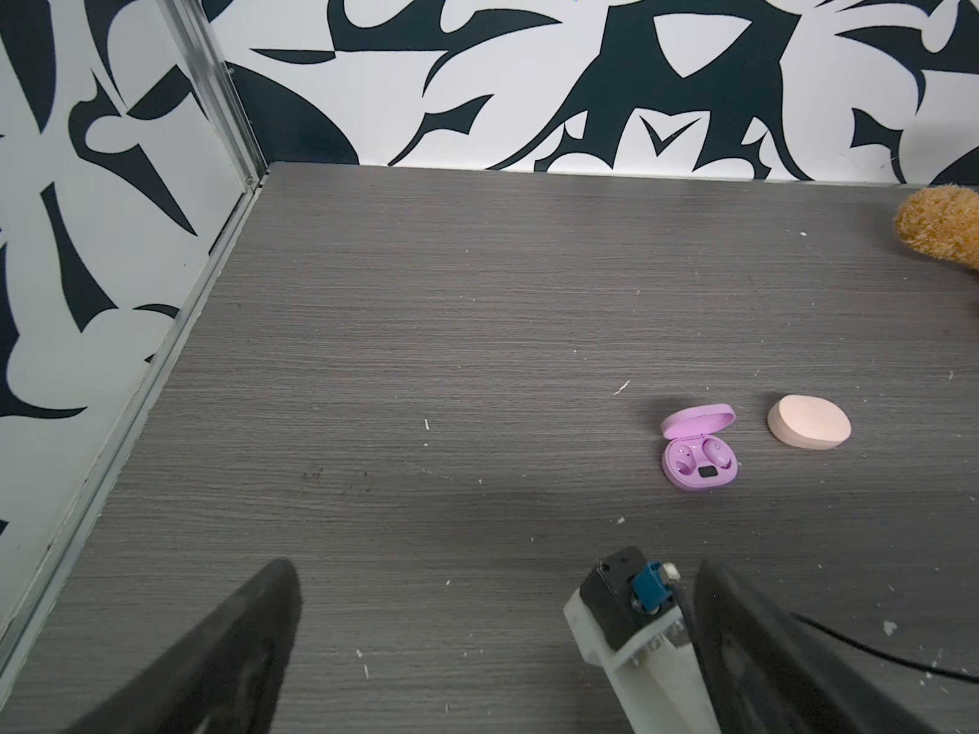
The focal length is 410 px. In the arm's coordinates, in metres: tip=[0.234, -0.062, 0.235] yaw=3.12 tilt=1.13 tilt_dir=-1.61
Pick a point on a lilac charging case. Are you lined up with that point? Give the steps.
Lilac charging case: at (699, 462)
Spot straight below the gripper: (475, 657)
Gap right in the image ≈ 0.185 m
Gap up in the image ≈ 0.121 m
Image right, in the arm's axes = (cos(yaw), sin(yaw)) = (cos(3.12), sin(3.12)) = (-1.000, 0.022)
Image up, in the arm's axes = (-sin(yaw), cos(yaw)) = (-0.022, -1.000)
Move = gap right × image right + gap up × image up = 0.185 × (-1.000, 0.022) + 0.121 × (-0.022, -1.000) = (-0.188, -0.117) m
New position = tip + move = (0.234, -0.062) + (-0.188, -0.117) = (0.046, -0.179) m
Distance to move = √((-0.188)² + (-0.117)²) = 0.221 m
Lined up (within 0.02 m)? 0.221 ≥ 0.02, so no
